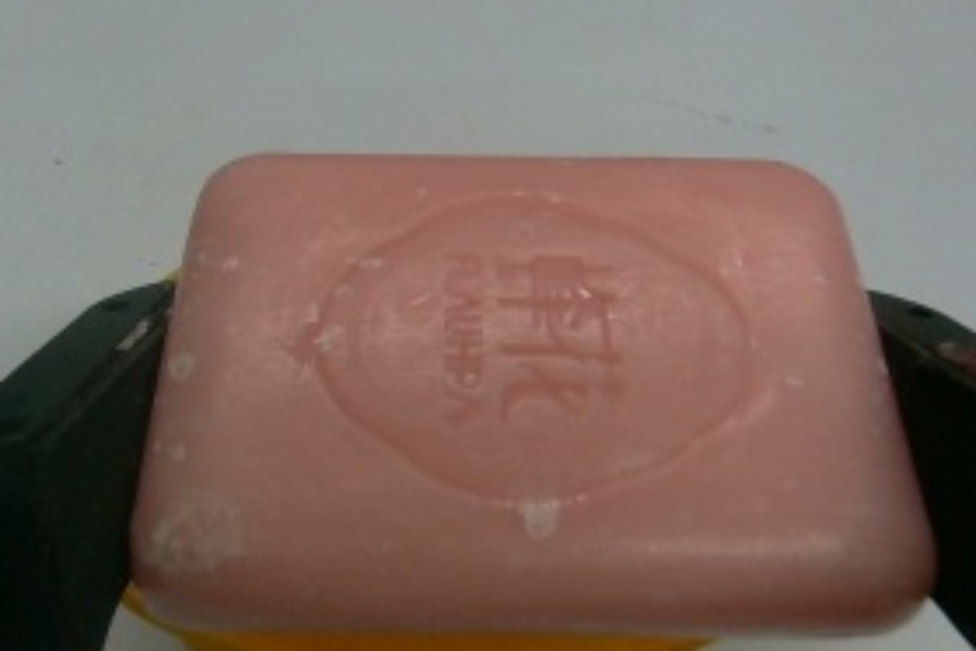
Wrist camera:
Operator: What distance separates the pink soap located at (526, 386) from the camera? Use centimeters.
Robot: about 6.6 centimeters
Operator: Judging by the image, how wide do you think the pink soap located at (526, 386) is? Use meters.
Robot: about 0.044 meters
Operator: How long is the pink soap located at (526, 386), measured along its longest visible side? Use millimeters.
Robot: about 66 millimeters
